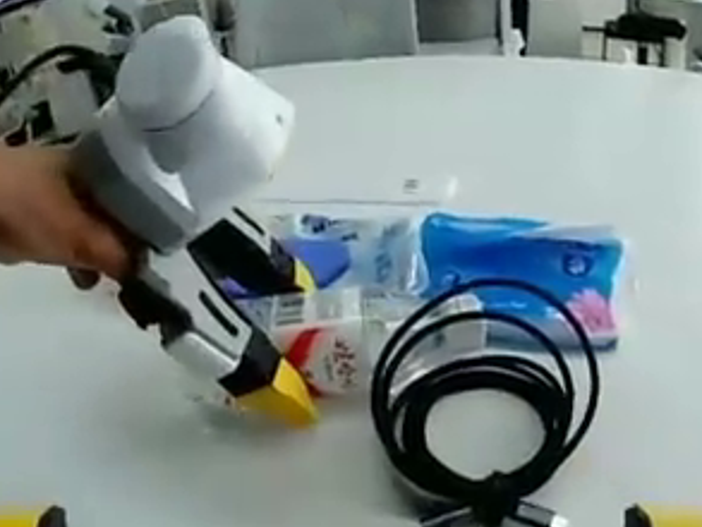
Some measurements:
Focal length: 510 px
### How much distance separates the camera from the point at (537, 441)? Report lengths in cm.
25.2 cm

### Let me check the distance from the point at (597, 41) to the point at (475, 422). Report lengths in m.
3.217 m

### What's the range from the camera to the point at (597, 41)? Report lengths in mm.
2705 mm

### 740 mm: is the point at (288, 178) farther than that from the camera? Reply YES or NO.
NO

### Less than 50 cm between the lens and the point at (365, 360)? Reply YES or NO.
YES

